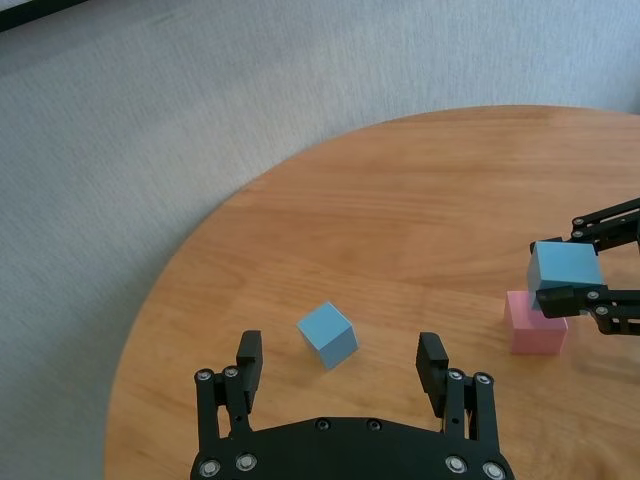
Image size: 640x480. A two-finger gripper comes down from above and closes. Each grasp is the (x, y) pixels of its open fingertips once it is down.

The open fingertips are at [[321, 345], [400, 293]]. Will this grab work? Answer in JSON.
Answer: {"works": false, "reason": "finger_hits_object"}

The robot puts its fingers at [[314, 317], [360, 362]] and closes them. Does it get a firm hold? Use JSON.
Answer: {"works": true}

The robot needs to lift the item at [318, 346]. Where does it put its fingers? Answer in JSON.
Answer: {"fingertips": [[302, 363], [357, 321]]}

